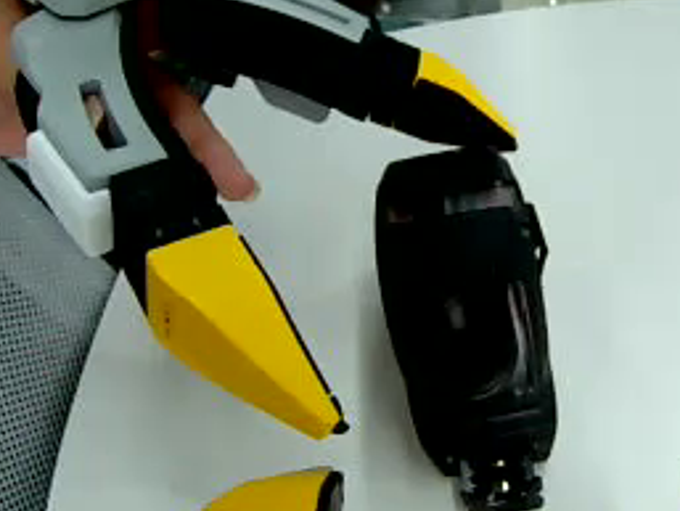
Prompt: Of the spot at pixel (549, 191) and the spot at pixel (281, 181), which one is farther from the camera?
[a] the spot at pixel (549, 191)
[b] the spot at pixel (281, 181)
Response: [b]

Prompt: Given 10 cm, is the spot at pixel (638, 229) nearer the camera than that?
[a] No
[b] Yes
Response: [a]

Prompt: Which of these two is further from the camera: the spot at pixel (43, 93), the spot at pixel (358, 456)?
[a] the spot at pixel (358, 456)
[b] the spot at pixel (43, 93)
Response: [a]

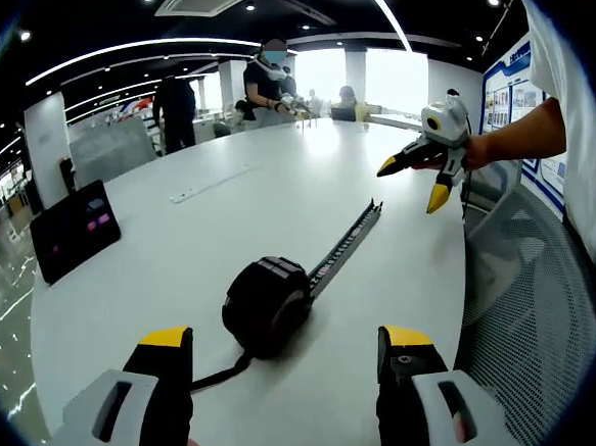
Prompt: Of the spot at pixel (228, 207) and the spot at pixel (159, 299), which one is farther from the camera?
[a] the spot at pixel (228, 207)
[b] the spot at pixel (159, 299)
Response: [a]

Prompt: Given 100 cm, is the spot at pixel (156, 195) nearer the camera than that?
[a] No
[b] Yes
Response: [b]

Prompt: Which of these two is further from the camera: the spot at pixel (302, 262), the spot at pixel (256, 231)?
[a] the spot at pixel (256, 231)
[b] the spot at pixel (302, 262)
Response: [a]

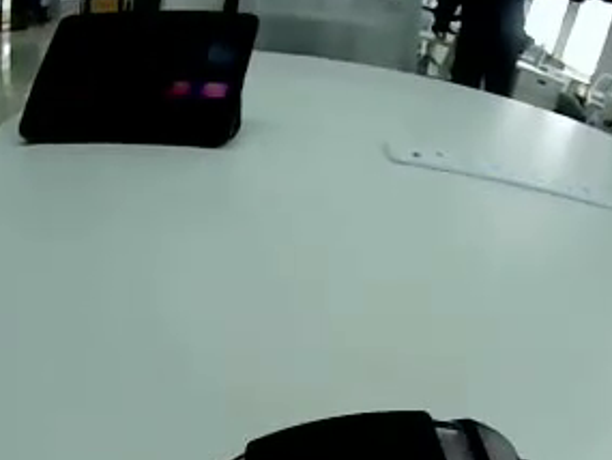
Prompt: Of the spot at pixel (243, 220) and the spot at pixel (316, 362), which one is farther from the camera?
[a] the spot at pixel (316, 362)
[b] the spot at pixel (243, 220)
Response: [b]

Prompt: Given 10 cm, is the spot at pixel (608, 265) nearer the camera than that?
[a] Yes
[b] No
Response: [b]

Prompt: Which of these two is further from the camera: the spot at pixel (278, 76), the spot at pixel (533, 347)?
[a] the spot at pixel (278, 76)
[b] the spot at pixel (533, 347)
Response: [a]

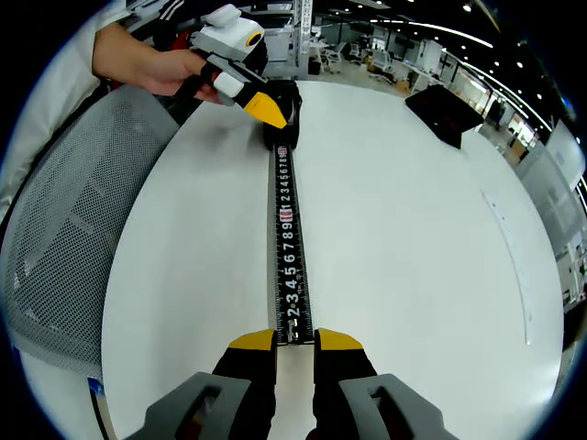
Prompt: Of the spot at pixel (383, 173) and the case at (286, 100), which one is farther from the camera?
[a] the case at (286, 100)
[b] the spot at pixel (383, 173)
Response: [b]

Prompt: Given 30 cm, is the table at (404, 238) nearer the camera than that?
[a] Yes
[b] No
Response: [a]

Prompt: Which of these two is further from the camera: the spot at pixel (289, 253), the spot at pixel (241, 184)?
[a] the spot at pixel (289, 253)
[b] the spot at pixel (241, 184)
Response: [b]

